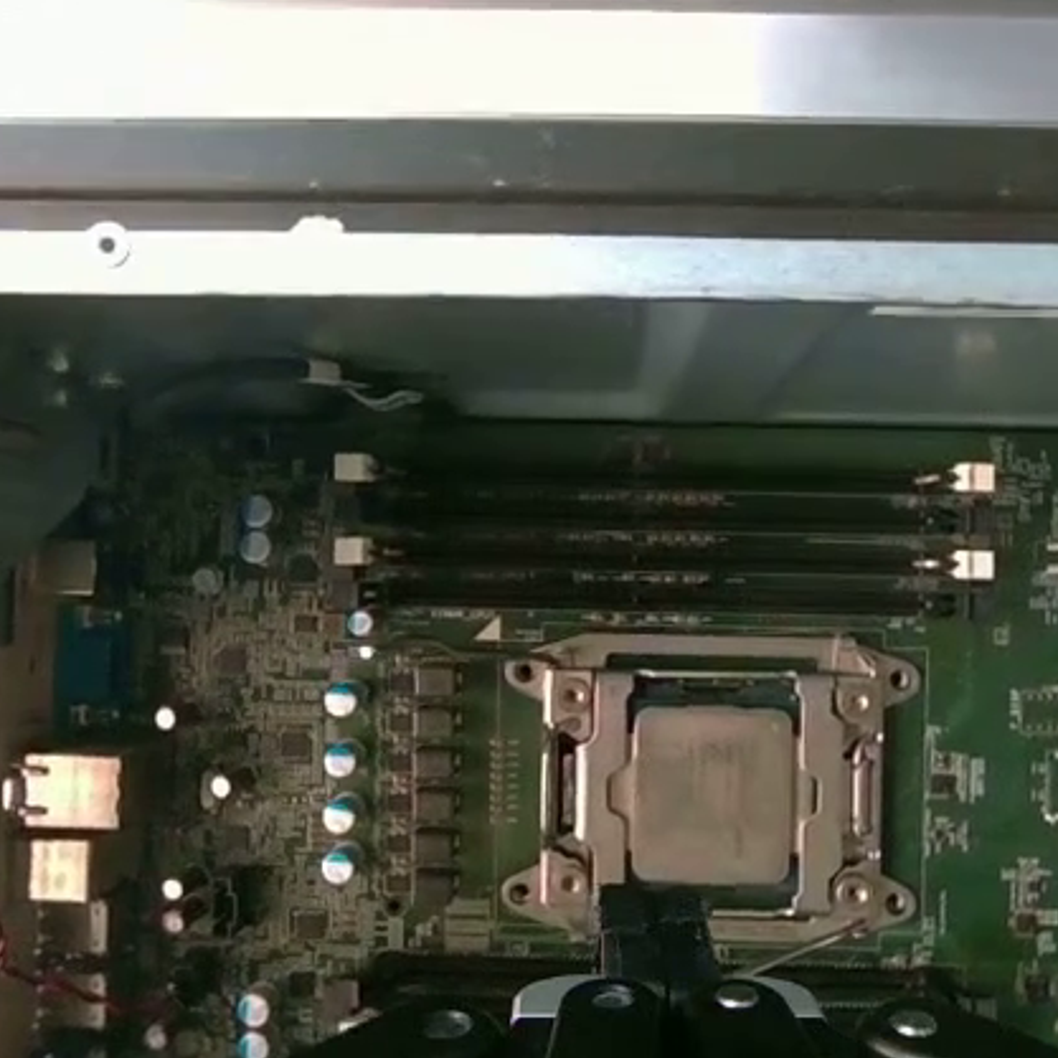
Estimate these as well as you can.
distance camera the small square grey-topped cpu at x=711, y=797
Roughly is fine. 24 centimeters or so.
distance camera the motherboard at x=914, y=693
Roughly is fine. 25 centimeters or so.
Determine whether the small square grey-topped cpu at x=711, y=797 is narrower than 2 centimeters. no
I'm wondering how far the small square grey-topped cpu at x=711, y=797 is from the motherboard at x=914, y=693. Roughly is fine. approx 6 centimeters
